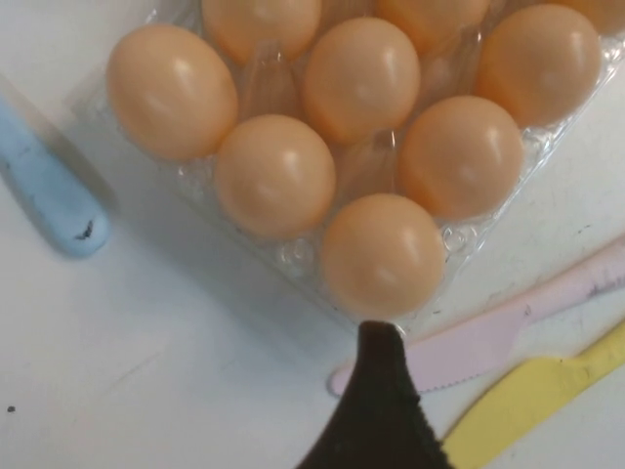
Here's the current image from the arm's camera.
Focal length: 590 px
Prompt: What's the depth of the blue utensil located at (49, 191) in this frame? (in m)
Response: 0.250 m.

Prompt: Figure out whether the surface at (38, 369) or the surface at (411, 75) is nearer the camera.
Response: The surface at (411, 75).

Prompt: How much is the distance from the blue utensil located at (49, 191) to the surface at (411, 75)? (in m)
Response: 0.155 m.

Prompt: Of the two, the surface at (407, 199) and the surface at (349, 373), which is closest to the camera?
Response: The surface at (407, 199).

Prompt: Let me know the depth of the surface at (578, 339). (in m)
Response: 0.251 m.

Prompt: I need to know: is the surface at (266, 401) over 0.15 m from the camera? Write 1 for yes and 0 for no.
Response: 1

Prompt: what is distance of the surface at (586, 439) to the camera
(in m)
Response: 0.245 m.

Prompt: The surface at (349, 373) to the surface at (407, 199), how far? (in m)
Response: 0.082 m.

